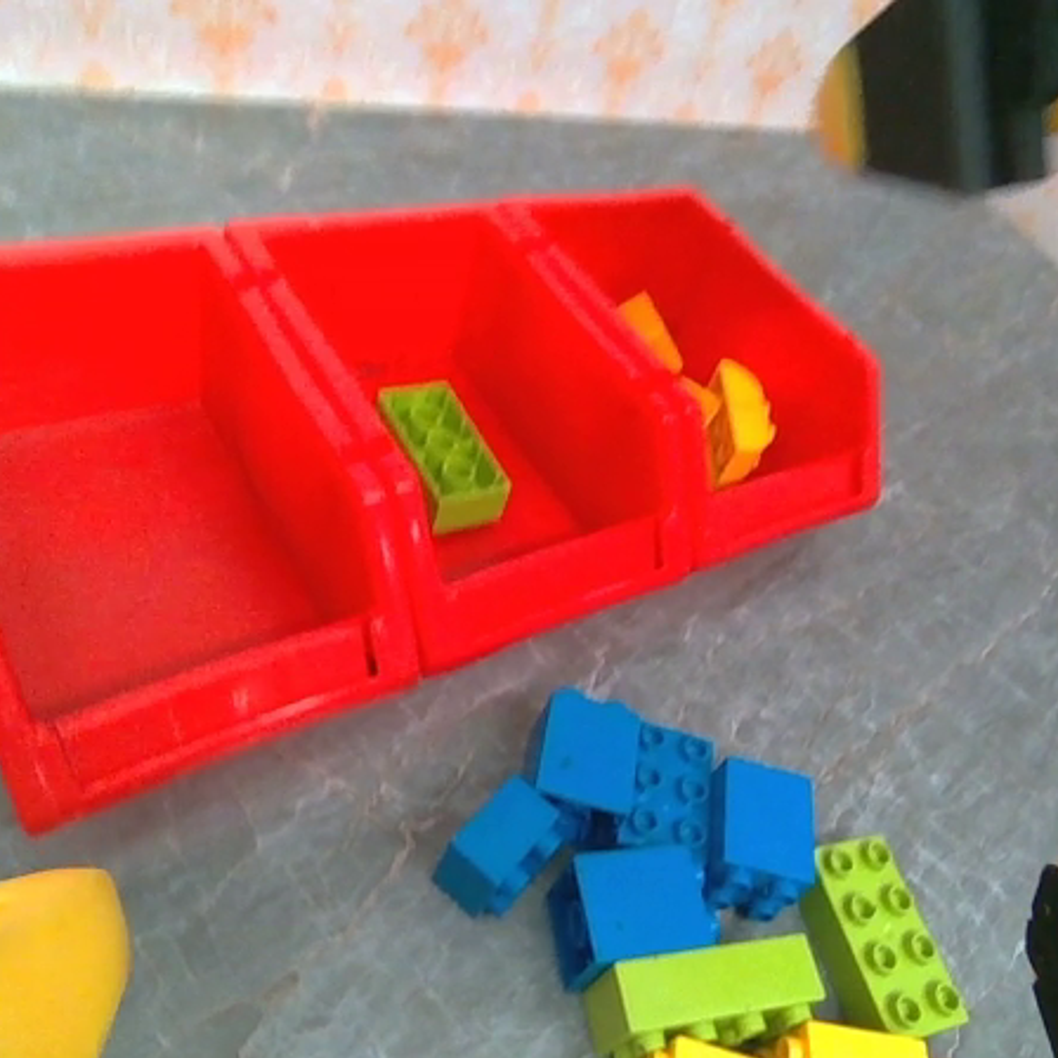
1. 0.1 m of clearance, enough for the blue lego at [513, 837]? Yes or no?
Yes
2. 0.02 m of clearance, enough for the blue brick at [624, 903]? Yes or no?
No
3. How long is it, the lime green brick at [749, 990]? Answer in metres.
0.069 m
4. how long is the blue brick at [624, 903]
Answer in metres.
0.049 m
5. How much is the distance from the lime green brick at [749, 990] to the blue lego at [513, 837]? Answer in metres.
0.081 m
